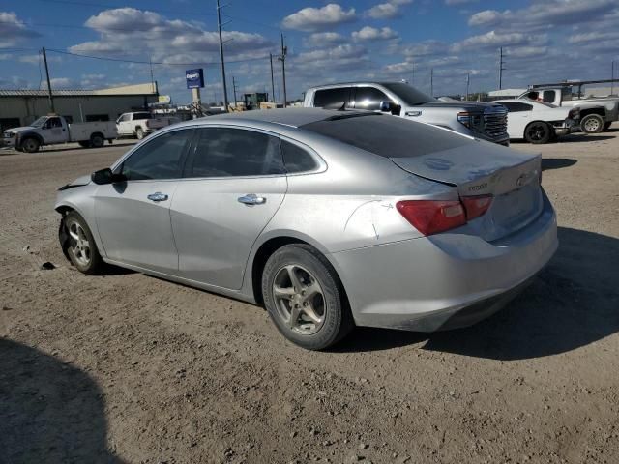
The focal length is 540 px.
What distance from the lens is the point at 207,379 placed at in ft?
11.1

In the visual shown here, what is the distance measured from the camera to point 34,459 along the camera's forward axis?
8.82ft

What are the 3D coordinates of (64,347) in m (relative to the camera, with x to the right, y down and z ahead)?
(-1.77, 0.83, 3.92)

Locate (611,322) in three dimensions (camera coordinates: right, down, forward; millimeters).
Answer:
(2135, 639, 3848)

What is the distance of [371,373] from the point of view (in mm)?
3369

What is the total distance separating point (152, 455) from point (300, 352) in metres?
1.25

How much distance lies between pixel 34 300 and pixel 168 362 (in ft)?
6.63

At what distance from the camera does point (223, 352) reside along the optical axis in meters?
3.76

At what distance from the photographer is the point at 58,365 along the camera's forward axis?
3.64 m

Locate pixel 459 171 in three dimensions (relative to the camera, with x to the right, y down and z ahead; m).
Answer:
(0.91, -0.37, 3.29)

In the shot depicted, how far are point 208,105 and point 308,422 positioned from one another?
7999 centimetres

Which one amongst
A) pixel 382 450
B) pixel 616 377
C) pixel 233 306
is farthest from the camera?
pixel 233 306

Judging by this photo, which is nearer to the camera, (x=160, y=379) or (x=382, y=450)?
(x=382, y=450)

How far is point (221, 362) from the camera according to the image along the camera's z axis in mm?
3621

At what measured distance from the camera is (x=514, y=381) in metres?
3.18

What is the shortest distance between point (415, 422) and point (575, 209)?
5509 mm

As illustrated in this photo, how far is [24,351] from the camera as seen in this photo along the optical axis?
3887 mm

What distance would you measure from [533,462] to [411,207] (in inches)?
54.5

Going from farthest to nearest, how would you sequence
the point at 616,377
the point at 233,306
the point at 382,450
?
1. the point at 233,306
2. the point at 616,377
3. the point at 382,450

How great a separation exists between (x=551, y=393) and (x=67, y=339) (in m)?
3.31

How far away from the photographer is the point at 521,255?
3273mm

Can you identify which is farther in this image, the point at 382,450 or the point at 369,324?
the point at 369,324
